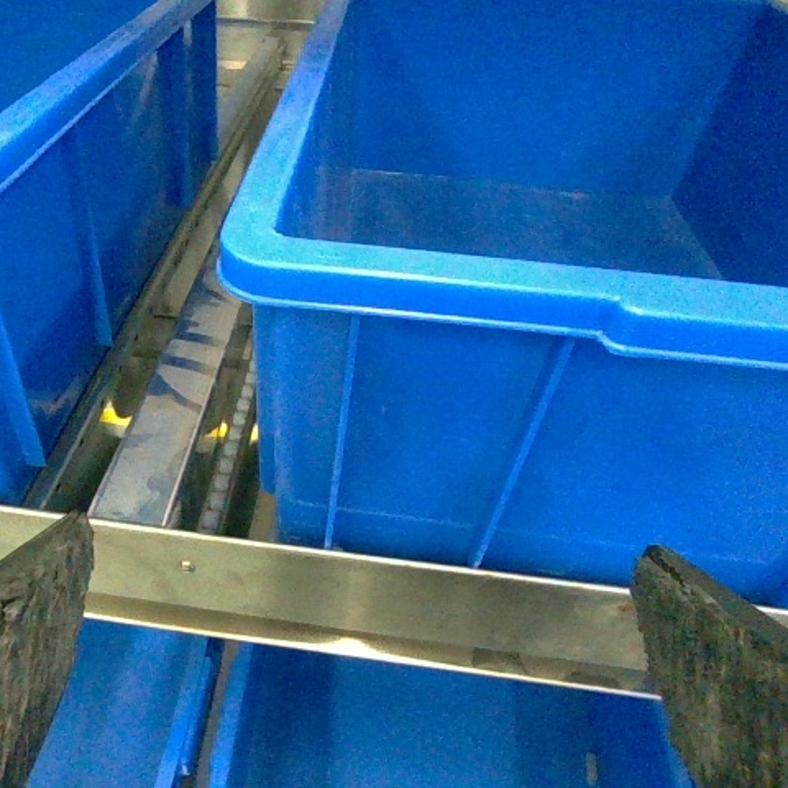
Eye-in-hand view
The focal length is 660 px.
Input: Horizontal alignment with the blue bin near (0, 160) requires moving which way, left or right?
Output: left
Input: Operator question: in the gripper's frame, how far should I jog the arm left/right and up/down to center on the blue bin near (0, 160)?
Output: 4.7 in left and 1.1 in up
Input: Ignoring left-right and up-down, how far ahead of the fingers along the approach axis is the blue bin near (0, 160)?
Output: 6.9 in
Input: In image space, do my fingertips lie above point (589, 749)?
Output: yes
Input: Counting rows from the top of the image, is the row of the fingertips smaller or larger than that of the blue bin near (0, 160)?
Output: larger
